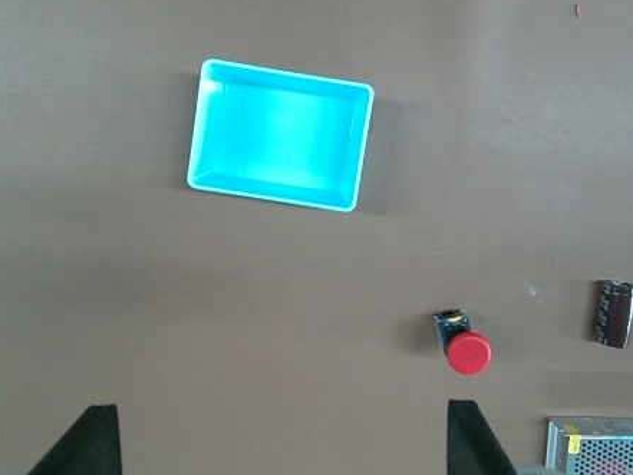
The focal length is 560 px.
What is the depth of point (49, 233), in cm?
53.9
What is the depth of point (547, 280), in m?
0.56
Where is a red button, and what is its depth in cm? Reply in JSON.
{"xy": [468, 353], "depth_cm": 48.4}
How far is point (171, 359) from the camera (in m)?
0.56
